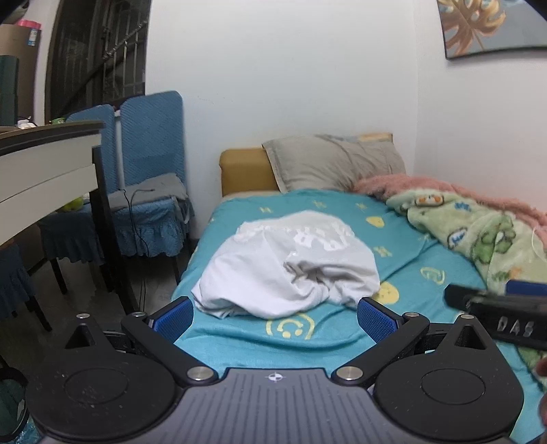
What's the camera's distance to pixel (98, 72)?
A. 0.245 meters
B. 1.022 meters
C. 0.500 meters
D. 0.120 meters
B
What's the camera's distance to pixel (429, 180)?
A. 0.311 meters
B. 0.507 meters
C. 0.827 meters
C
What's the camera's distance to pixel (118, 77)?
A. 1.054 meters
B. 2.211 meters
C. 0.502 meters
A
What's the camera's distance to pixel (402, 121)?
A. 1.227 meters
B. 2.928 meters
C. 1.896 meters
A
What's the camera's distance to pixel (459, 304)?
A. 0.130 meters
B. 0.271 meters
A
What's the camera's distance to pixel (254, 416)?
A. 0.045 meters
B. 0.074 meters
A
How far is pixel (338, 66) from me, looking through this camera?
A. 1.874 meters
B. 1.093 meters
B
